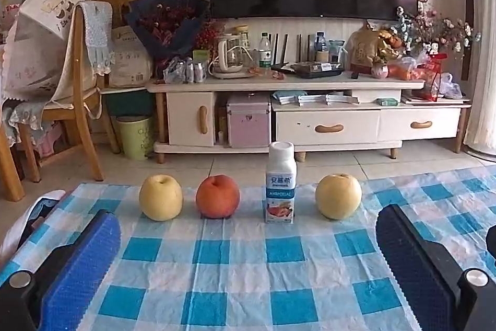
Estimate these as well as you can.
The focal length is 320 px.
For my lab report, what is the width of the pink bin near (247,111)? Around 21 centimetres
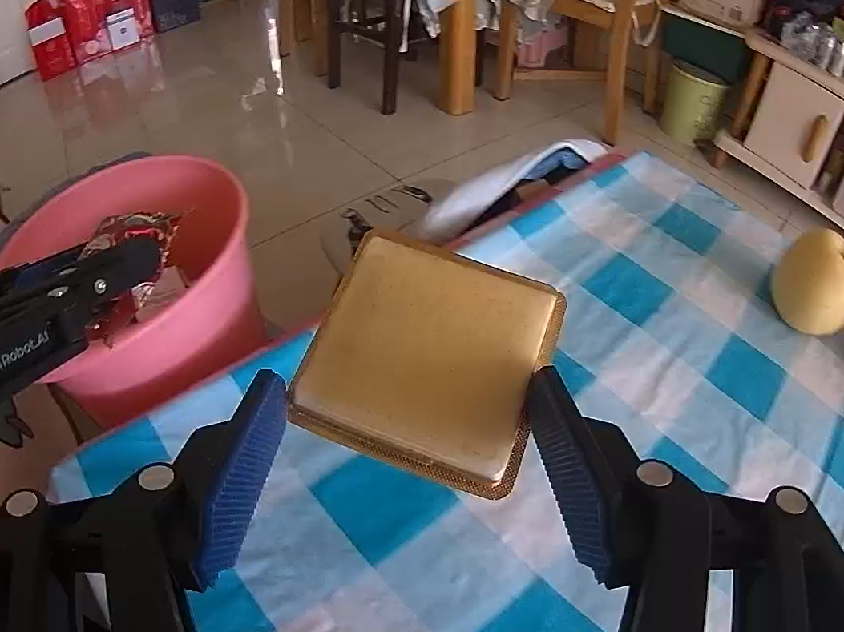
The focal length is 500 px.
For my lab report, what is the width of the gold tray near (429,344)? Around 5 centimetres
